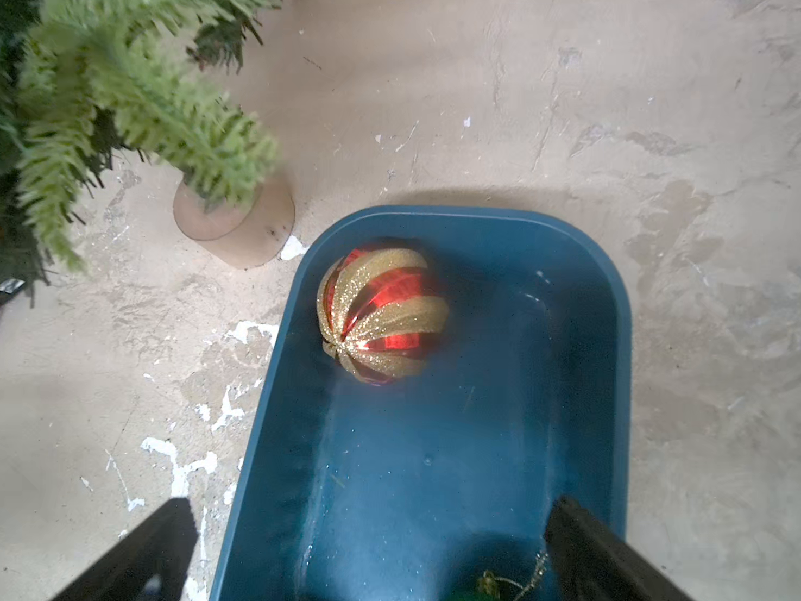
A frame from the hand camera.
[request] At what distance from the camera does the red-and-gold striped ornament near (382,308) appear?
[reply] 181 millimeters.
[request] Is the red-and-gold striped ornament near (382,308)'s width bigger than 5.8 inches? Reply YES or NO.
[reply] NO.
